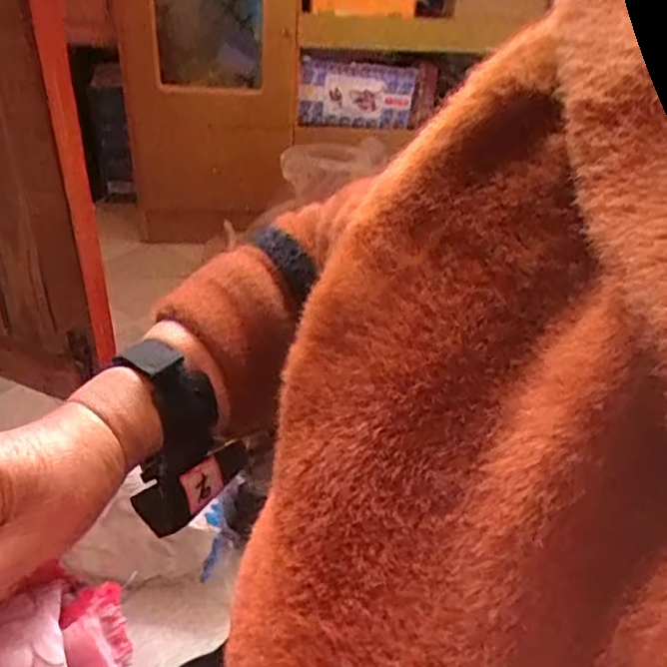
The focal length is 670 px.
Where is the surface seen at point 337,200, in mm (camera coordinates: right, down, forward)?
(3, -82, 410)

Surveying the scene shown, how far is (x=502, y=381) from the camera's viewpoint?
182 mm

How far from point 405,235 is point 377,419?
6.2 centimetres

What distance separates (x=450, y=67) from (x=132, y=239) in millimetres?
706

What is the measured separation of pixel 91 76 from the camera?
1.215 metres

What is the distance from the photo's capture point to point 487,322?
0.625 ft

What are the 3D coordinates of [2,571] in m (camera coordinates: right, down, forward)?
(-0.140, 0.101, 0.283)

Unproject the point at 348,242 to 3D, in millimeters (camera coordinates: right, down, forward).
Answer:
(5, -30, 222)

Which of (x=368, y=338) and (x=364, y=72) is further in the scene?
(x=364, y=72)

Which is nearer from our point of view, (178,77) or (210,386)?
(210,386)

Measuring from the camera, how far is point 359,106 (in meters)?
1.253

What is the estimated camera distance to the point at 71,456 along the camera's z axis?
307mm

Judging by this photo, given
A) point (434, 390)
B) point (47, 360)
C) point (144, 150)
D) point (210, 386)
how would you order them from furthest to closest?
point (144, 150)
point (47, 360)
point (210, 386)
point (434, 390)

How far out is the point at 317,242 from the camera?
40.7 centimetres

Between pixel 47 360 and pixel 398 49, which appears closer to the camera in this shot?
pixel 47 360

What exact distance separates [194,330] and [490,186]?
0.216 m

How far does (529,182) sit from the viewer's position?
0.202 m

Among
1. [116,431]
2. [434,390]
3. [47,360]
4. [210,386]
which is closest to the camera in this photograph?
[434,390]

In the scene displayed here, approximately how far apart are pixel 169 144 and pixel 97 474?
92.1 centimetres

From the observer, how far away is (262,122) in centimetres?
129.3

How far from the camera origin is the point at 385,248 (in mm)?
212

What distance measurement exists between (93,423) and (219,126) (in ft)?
3.086

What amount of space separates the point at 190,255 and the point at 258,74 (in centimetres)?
37.8
